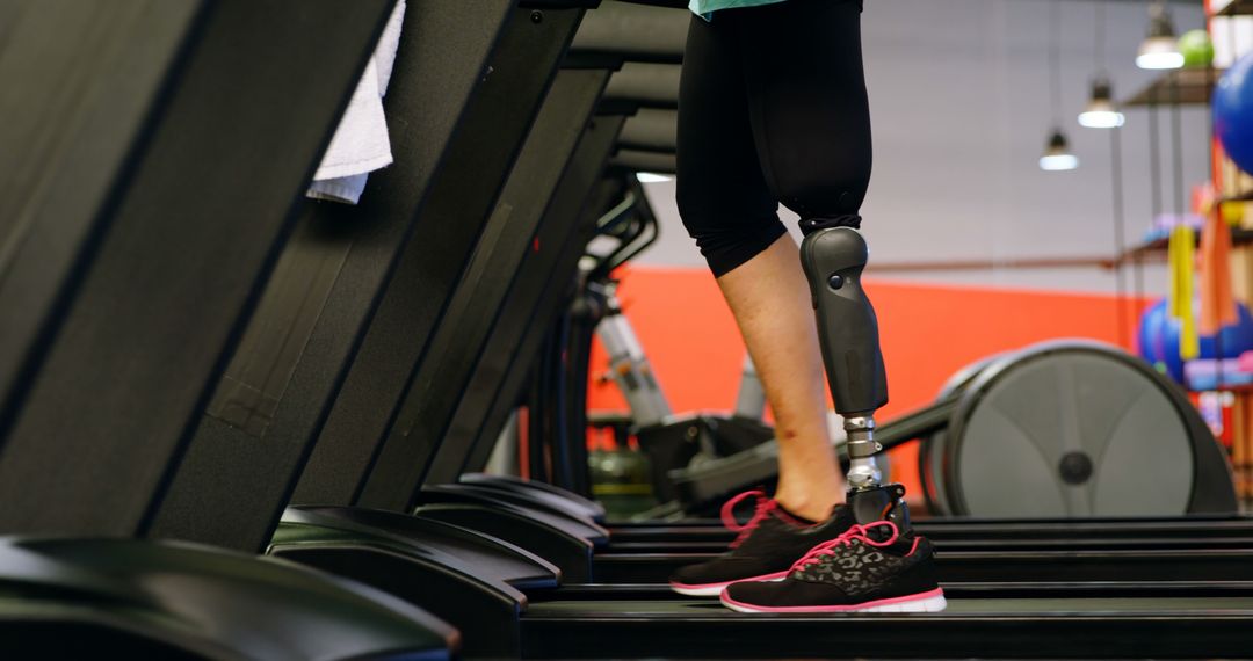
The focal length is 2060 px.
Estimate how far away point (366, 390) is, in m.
2.861
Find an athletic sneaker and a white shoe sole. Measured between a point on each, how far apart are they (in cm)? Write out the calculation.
Athletic sneaker: at (849, 576), depth ≈ 247.5 cm
White shoe sole: at (864, 608), depth ≈ 246.3 cm
Difference across the image ≈ 4.0 cm
Depth difference = 247.5 − 246.3 = 1.2 cm
Distance = √(difference across the image² + depth difference²) = √(4.0² + 1.2²) = 4.2 cm
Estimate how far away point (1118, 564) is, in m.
3.175
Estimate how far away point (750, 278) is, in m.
2.679
